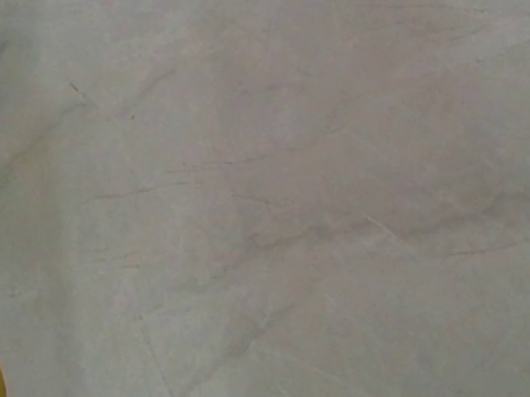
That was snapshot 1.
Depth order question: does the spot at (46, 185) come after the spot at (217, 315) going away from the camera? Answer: Yes.
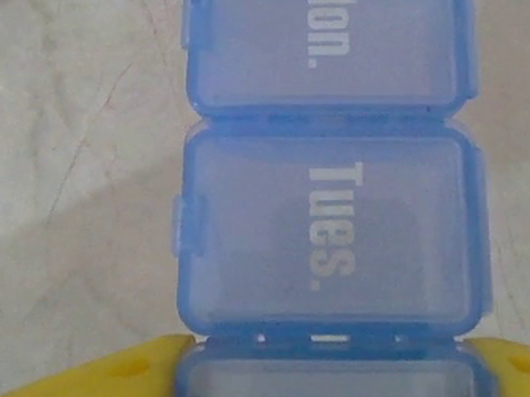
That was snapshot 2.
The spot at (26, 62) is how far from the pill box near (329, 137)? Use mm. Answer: 169 millimetres.
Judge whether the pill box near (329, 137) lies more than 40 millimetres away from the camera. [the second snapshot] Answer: Yes.
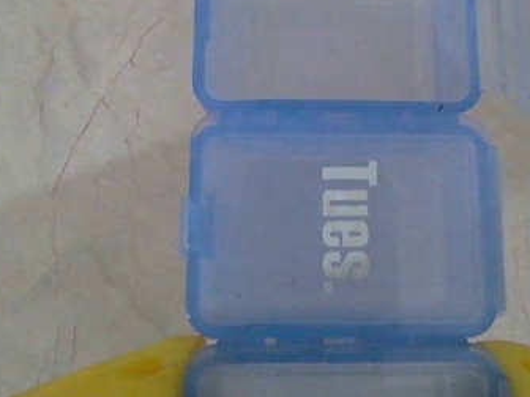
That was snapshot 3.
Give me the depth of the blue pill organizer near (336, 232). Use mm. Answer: 76 millimetres.
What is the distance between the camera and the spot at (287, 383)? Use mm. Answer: 73 millimetres.
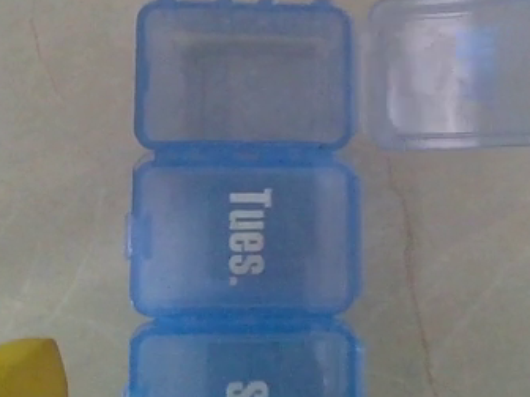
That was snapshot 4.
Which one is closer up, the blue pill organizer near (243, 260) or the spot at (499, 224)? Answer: The blue pill organizer near (243, 260).
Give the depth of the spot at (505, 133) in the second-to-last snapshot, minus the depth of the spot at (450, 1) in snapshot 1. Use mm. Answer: -50 millimetres.
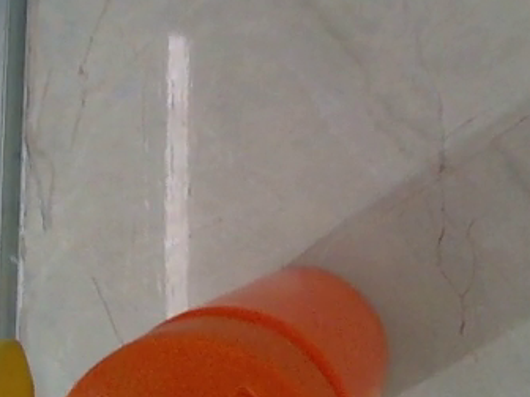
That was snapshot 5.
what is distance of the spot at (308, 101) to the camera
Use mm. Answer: 206 millimetres.
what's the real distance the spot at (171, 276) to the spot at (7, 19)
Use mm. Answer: 119 millimetres.
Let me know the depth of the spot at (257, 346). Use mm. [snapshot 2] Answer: 77 millimetres.
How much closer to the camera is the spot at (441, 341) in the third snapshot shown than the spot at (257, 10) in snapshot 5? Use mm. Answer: 136 millimetres.
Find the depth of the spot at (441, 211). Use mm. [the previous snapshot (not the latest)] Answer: 133 millimetres.
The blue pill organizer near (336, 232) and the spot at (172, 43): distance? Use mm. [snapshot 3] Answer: 127 millimetres.
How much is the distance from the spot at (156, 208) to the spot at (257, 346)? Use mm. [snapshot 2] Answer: 132 millimetres.
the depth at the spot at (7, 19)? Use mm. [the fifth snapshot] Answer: 238 millimetres.
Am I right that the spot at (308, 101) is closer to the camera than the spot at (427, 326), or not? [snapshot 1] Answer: No.
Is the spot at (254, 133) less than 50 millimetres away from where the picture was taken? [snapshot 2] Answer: No.
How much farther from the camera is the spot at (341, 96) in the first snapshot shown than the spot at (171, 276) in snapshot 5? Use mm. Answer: 49 millimetres.
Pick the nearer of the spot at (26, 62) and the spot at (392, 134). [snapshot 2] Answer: The spot at (392, 134).
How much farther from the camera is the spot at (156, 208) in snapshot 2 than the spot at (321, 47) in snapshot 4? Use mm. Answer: 93 millimetres.
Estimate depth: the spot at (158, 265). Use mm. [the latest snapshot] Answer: 218 millimetres.
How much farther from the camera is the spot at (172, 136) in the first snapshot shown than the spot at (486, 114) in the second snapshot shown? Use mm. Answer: 100 millimetres.
